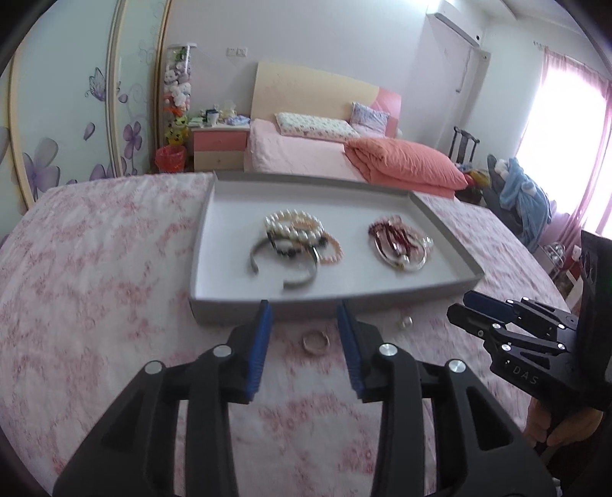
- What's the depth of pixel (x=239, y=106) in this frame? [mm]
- Roughly 1762 mm from the viewpoint.
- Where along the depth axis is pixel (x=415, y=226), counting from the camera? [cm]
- Looks like 35.2 cm.
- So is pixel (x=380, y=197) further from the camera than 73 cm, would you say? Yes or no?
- no
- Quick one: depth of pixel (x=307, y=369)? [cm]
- It's roughly 15.7 cm from the lens.
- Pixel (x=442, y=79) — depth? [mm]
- 1871 mm or so.
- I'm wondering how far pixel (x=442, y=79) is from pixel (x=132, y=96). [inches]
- 121.4 in
